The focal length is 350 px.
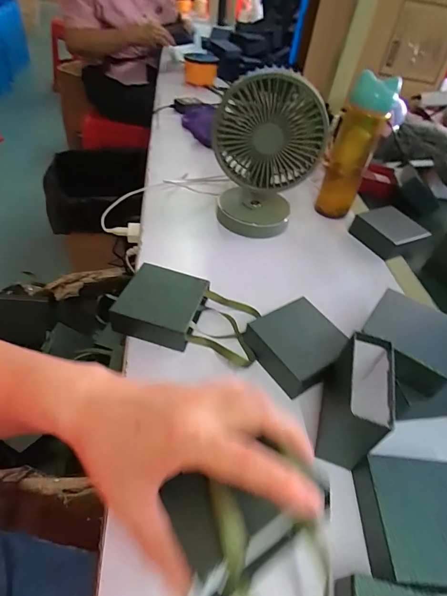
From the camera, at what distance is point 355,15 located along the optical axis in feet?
2.383

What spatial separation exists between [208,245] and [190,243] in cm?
2.9

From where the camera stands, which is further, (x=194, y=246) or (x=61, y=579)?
(x=194, y=246)

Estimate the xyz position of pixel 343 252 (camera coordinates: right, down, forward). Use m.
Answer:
(0.211, -0.079, 0.621)

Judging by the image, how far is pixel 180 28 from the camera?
1169 millimetres

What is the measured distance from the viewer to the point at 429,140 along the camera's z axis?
2.551ft

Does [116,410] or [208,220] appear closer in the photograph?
[116,410]

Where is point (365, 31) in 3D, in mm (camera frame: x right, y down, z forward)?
(294, -551, 730)

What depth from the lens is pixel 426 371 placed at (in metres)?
0.347

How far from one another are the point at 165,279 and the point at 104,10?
1.049 metres

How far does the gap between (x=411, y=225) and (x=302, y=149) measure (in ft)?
0.773

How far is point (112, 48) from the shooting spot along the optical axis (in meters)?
1.165

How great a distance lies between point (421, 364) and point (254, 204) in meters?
0.373

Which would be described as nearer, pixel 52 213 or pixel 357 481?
pixel 357 481

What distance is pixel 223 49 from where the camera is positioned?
1.353 meters

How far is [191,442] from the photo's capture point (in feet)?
0.673

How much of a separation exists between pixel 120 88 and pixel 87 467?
1.462 meters

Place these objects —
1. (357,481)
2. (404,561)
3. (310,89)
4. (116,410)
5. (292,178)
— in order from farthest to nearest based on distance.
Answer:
(292,178) → (310,89) → (357,481) → (404,561) → (116,410)

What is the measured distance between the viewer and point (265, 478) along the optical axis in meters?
0.193

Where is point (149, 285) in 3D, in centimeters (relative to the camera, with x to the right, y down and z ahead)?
(-8.8, -1.5, 42.1)

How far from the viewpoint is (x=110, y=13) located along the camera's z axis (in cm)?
104.0

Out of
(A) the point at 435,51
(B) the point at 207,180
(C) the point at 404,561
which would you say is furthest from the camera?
(A) the point at 435,51

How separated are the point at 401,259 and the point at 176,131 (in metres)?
0.583
